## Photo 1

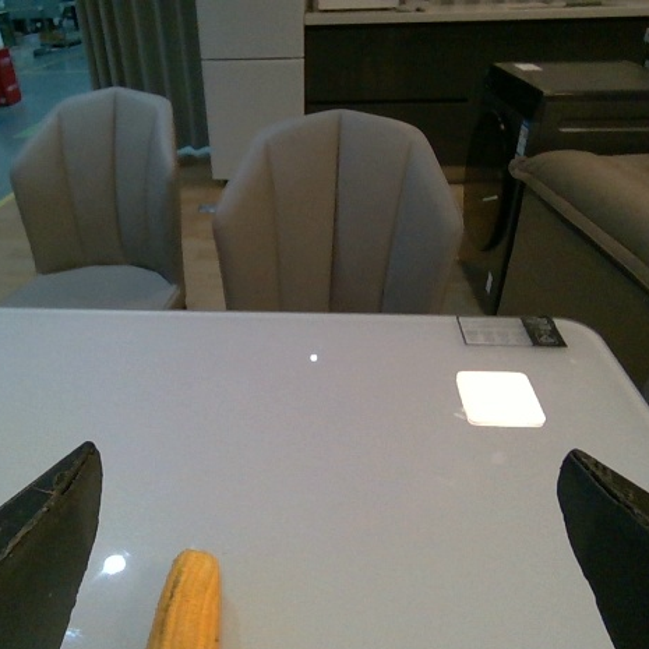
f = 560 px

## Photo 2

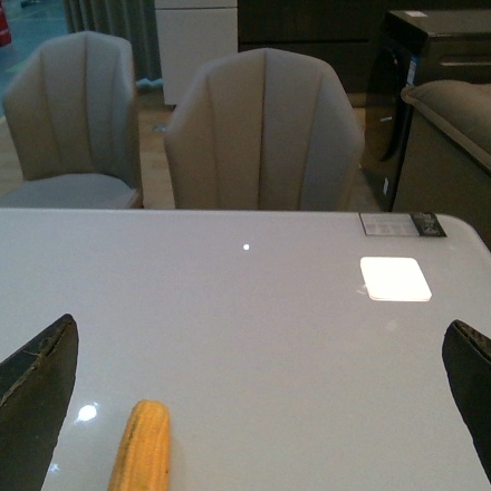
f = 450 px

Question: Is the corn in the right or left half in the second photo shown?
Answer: Left.

